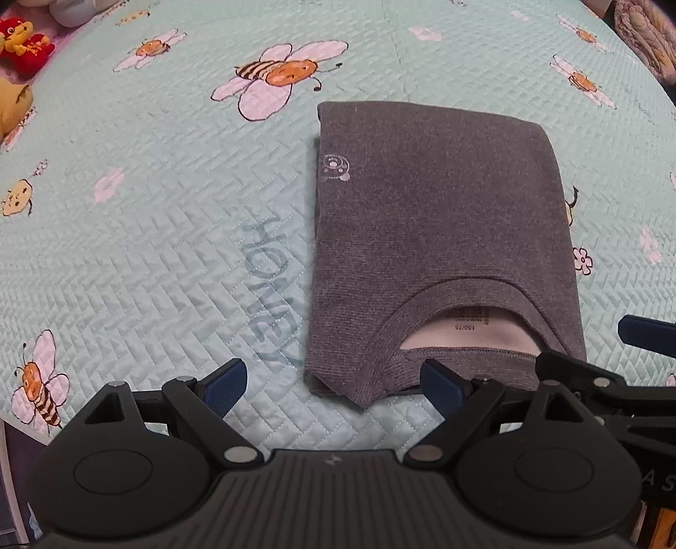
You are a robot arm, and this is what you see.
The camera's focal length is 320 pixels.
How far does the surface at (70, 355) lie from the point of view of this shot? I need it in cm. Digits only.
23.3
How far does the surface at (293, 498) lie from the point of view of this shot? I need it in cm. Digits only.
5.0
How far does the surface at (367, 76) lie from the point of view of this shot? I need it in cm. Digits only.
31.9
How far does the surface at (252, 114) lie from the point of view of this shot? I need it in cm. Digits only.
30.6
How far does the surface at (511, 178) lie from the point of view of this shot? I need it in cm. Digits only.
21.1
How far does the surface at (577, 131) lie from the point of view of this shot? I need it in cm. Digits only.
29.5
